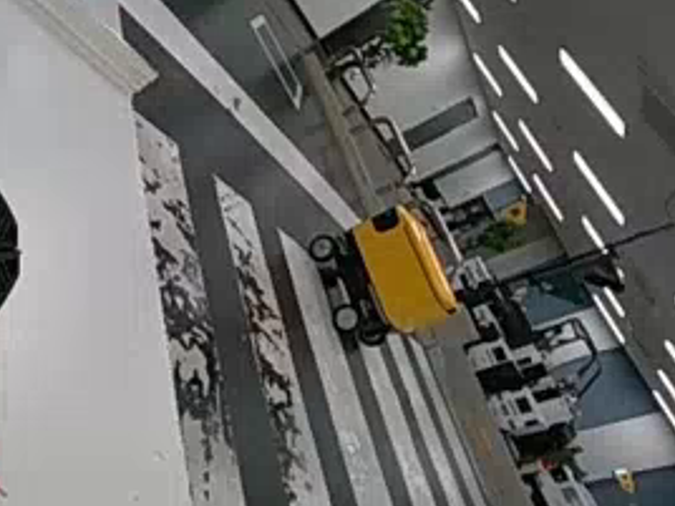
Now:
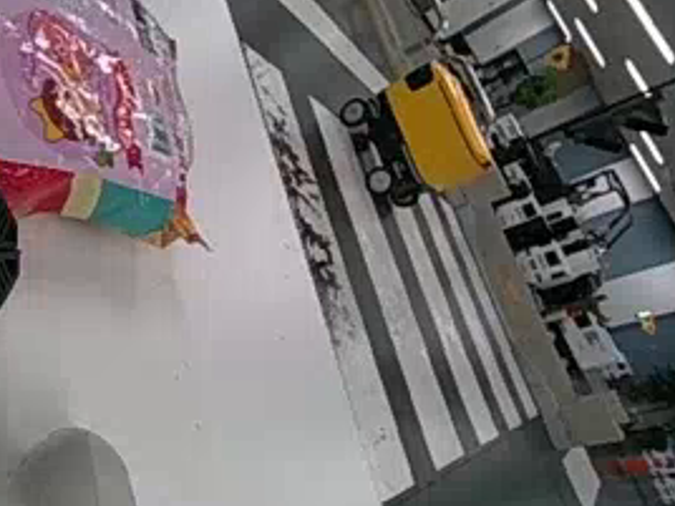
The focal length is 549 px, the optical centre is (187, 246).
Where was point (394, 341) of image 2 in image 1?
[356, 492]
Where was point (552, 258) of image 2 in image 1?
[524, 404]
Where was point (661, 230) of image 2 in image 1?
[629, 381]
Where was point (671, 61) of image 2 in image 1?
[621, 223]
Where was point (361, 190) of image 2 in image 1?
[327, 325]
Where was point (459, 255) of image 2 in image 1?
[429, 397]
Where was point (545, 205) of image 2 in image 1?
[515, 349]
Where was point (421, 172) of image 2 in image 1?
[387, 313]
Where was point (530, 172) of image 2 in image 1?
[499, 315]
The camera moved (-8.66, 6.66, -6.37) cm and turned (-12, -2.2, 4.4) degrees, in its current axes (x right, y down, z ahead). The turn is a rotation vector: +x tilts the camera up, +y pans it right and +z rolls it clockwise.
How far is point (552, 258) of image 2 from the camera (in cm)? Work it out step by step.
Match in image 1: (524, 404)
Lens distortion: small
With the camera's turn undone = (524, 404) rotated by (12, 2.2, -4.4) degrees = (549, 261)
Parallax in x = 549 - 552 = -3 px, too small to triangulate
Depth by eye ≈ 766.4 cm
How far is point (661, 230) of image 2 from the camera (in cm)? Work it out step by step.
Match in image 1: (629, 381)
Lens distortion: small
With the camera's turn undone = (629, 381) rotated by (12, 2.2, -4.4) degrees = (659, 231)
Parallax in x = 659 - 661 = -2 px, too small to triangulate
Depth by eye ≈ 1142.2 cm
